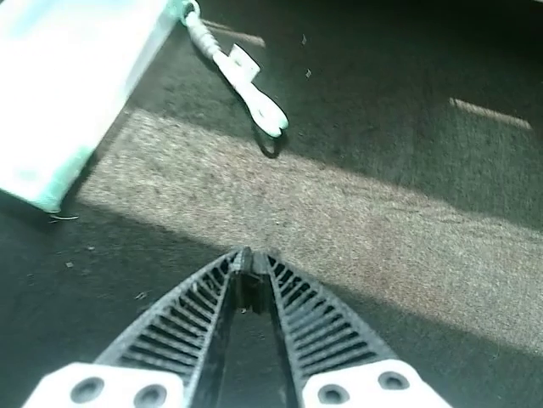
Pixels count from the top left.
The estimated distance from the strap near (247,80) to the spot at (28,382) is 28.0 cm.
Looking through the camera, the strap near (247,80) is about 34.4 cm away.
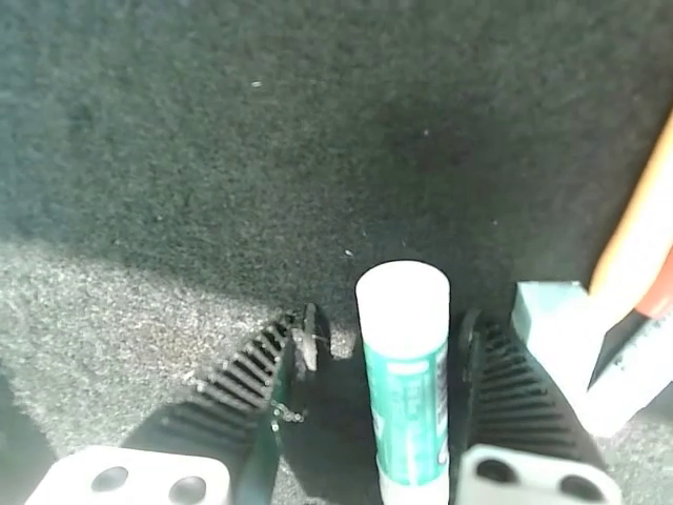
The estimated distance from the glue stick near (405,363) to the spot at (330,362) is 3.2 cm.
Looking through the camera, the glue stick near (405,363) is about 10.5 cm away.
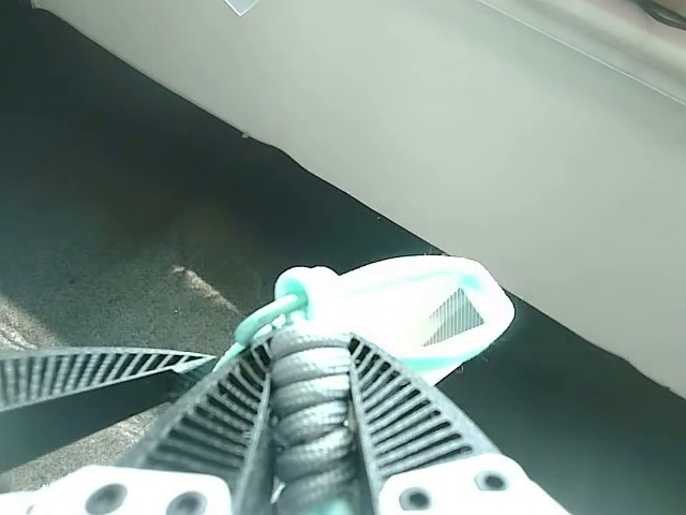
The estimated distance from the spot at (40,184) to the spot at (160,63) is 19.9 cm.
Looking through the camera, the spot at (40,184) is about 47.5 cm away.
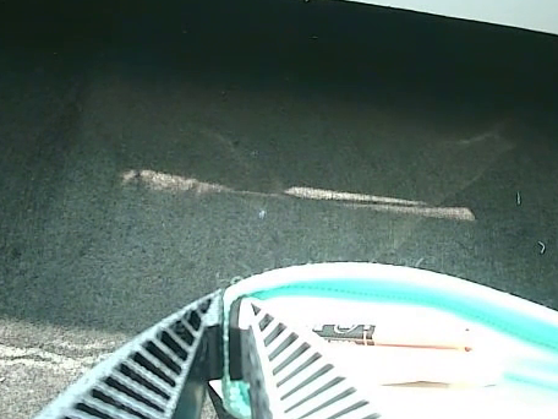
The estimated distance from the spot at (291,11) to the spot at (89,12) is 13.3 cm.
Looking through the camera, the spot at (43,79) is about 35.1 cm away.
